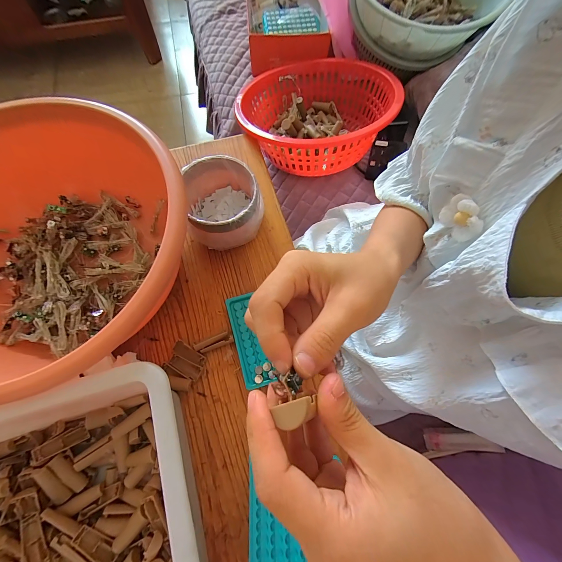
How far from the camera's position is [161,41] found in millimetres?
1329

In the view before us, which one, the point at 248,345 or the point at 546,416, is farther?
the point at 248,345

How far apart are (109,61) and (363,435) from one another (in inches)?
71.93

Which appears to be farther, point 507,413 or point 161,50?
point 161,50

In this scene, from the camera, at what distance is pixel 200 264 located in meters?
0.42

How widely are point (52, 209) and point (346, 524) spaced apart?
485 millimetres

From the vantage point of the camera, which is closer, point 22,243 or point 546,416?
point 546,416

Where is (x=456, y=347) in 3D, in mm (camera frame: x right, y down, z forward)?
(189, 72, 278)

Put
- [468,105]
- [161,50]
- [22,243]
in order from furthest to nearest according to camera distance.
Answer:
[161,50]
[22,243]
[468,105]

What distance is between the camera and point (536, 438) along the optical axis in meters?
0.20

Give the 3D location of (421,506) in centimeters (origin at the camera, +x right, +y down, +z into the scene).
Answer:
(5.9, 9.5, 10.8)

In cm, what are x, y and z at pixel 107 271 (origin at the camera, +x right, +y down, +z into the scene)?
(-25.6, -1.4, 38.0)

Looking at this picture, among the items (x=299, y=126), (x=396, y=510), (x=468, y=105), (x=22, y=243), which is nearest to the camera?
(x=396, y=510)

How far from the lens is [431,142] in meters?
0.24

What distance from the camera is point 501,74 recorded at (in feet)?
0.57

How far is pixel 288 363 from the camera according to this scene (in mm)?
128

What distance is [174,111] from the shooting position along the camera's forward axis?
1226mm

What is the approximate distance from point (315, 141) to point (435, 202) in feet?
0.85

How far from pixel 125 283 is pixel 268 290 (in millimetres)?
323

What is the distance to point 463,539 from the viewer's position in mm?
108

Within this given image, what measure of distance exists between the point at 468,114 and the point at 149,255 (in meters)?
0.40

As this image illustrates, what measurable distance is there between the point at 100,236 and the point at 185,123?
1.11 meters

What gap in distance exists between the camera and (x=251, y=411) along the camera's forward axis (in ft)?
0.39
